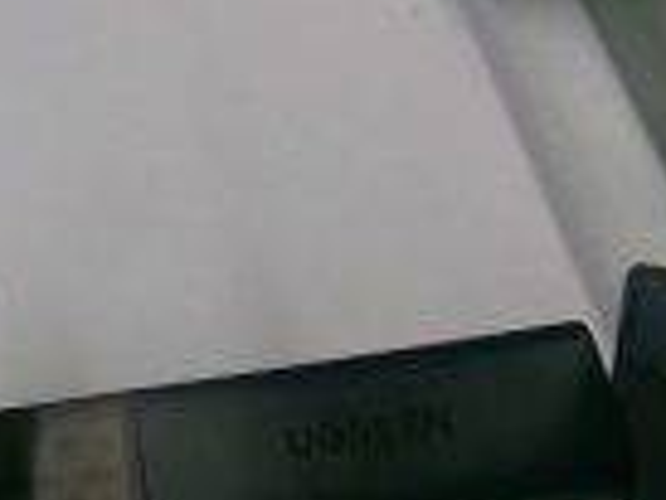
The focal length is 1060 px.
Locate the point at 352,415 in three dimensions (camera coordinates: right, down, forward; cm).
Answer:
(0.1, 1.3, 8.6)

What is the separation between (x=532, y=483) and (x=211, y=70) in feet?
0.33

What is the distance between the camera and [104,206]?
14.9cm

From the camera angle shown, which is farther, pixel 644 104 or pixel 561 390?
pixel 644 104

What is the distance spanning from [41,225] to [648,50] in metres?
0.10

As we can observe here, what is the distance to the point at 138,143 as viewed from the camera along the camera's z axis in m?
0.16

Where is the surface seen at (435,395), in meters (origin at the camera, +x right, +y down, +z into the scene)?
(0.008, 0.012, 0.087)

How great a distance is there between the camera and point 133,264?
145 mm

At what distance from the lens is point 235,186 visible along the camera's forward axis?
0.511 feet

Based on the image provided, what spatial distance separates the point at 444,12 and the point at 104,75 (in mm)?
60

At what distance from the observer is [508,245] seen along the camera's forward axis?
0.527 ft

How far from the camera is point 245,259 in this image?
0.15 meters

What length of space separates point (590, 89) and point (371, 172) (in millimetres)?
43

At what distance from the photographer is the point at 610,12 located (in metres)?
0.18

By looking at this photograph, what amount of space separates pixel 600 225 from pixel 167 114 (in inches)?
2.67

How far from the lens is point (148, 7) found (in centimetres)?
17.1

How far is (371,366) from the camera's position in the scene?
3.46 inches

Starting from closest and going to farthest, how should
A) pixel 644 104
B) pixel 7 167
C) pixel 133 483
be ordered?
1. pixel 133 483
2. pixel 7 167
3. pixel 644 104

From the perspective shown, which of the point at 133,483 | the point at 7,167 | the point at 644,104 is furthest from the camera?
the point at 644,104

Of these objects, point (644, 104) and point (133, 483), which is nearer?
point (133, 483)

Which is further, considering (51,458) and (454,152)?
(454,152)

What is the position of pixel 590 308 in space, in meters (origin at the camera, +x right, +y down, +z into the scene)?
(0.036, 0.008, 0.158)

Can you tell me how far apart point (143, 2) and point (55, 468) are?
107 millimetres
